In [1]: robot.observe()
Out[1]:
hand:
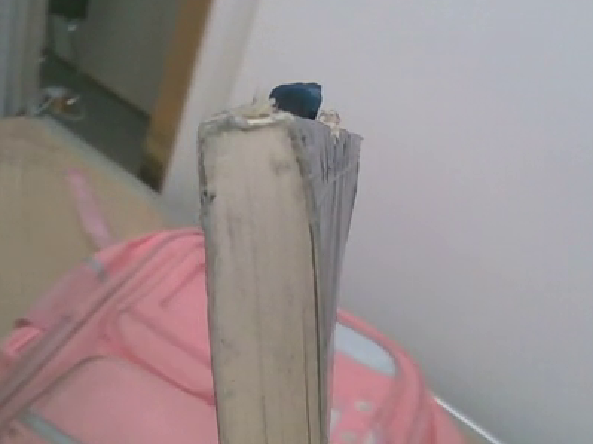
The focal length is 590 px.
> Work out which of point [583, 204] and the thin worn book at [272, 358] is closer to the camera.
thin worn book at [272, 358]
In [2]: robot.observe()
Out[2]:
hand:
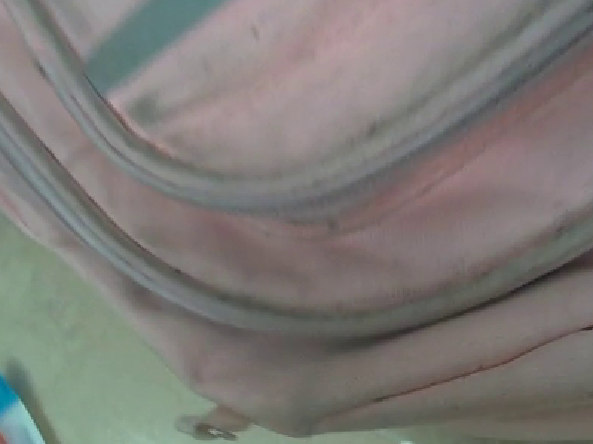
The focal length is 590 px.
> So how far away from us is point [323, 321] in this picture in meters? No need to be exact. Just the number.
0.12
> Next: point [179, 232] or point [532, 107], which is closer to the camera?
point [532, 107]
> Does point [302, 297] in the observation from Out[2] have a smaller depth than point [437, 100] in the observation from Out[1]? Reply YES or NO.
YES.
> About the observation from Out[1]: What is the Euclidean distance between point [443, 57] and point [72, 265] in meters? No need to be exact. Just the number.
0.44
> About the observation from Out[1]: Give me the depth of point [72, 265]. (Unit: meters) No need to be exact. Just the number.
0.60
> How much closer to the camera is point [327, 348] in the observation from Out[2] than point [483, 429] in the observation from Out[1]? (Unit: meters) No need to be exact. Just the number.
0.50
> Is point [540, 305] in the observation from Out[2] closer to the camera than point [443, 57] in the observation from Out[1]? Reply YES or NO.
YES.
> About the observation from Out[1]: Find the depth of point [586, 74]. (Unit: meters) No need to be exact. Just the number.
0.54
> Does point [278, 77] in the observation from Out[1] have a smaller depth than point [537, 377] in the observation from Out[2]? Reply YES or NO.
NO.
